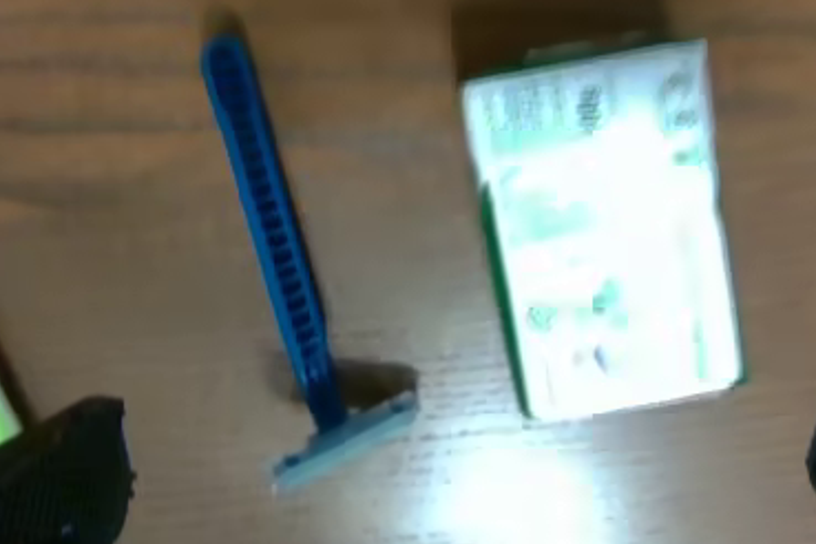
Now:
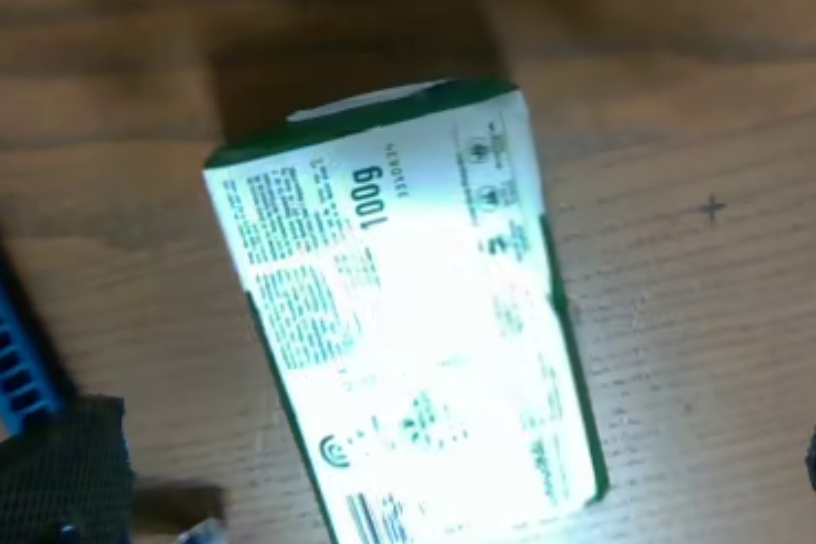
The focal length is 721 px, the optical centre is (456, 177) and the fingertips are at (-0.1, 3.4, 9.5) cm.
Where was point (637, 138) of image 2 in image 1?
[775, 103]
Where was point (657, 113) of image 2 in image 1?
[791, 85]
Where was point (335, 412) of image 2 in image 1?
[541, 287]
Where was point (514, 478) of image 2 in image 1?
[674, 356]
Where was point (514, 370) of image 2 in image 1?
[684, 263]
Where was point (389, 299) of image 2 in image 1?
[597, 194]
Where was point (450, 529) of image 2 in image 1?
[618, 397]
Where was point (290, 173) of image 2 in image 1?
[532, 89]
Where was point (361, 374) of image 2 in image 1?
[566, 256]
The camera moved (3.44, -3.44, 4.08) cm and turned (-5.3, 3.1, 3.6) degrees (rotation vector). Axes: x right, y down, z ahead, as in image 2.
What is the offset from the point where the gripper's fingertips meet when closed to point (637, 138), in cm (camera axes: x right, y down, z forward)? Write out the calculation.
Same point in image 1: (775, 103)
Lens distortion: small
With the camera's turn undone = (775, 103) rotated by (5.3, -3.1, -3.6) degrees = (726, 19)
Disparity in y = 19 − 138 = -119 px
Pixels from centre = 19 − 177 = -158 px
Depth = (focal length × move down − pixels from centre × move ahead) / disparity = (721 × (-3.44) − (-158) × 4.08) / (-119) = (-2480.24 − (-644.64)) / (-119) = -1835.6 / (-119) = 15.4 cm
Right of the camera = (x − centre x) × depth / focal length = (637 − 456) × 15.4 / 721 = 3.9 cm
Down from the camera = (y − centre y) × depth / focal length = (138 − 177) × 15.4 / 721 = -0.8 cm
Offset = (right, down, depth) − fingertips = (3.9, -0.8, 15.4) − (-0.1, 3.4, 9.5) = (4.0, -4.2, 5.9) cm
Between the fingers? no
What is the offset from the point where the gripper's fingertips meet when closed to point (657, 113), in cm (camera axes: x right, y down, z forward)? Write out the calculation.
Same point in image 1: (791, 85)
Lens distortion: small
With the camera's turn undone = (791, 85) rotated by (5.3, -3.1, -3.6) degrees = (742, 0)
Disparity in y = 0 − 113 = -113 px
Pixels from centre = 0 − 177 = -177 px
Depth = (focal length × move down − pixels from centre × move ahead) / disparity = (721 × (-3.44) − (-177) × 4.08) / (-113) = (-2480.24 − (-722.16)) / (-113) = -1758.08 / (-113) = 15.6 cm
Right of the camera = (x − centre x) × depth / focal length = (657 − 456) × 15.6 / 721 = 4.3 cm
Down from the camera = (y − centre y) × depth / focal length = (113 − 177) × 15.6 / 721 = -1.4 cm
Offset = (right, down, depth) − fingertips = (4.3, -1.4, 15.6) − (-0.1, 3.4, 9.5) = (4.4, -4.8, 6.1) cm
Between the fingers? no
